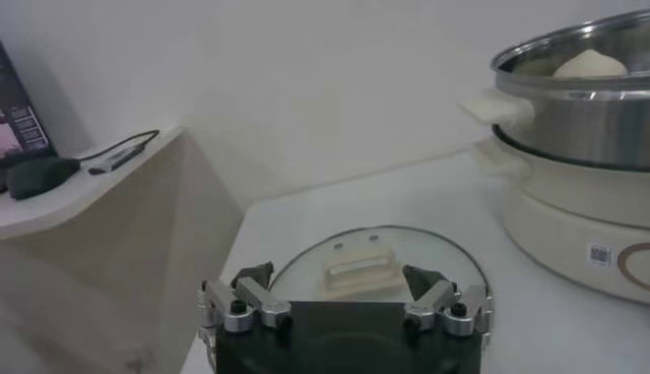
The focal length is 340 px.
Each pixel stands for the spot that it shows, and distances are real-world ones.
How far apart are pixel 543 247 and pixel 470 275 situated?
8.4cm

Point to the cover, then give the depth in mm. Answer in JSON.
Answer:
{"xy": [375, 266], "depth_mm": 396}

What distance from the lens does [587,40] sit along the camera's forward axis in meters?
0.411

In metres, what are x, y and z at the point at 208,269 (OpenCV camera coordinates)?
(-0.290, 0.199, 0.818)

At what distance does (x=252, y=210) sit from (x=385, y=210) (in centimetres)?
28.5

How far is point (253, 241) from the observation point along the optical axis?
0.591 meters

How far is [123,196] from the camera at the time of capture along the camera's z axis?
72.6 centimetres

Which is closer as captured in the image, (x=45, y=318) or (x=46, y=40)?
(x=46, y=40)

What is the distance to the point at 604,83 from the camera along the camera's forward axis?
0.242m

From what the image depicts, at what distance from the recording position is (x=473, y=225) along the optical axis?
476mm

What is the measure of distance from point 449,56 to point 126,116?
2.045 ft

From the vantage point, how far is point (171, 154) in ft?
2.245

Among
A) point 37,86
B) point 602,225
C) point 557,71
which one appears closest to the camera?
point 602,225

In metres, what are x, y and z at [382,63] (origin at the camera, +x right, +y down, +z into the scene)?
(0.101, -0.226, 0.604)

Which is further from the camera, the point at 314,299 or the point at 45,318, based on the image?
the point at 45,318

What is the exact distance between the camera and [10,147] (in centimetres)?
60.7

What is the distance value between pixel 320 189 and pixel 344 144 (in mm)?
106

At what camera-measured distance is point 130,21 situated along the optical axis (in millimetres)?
573
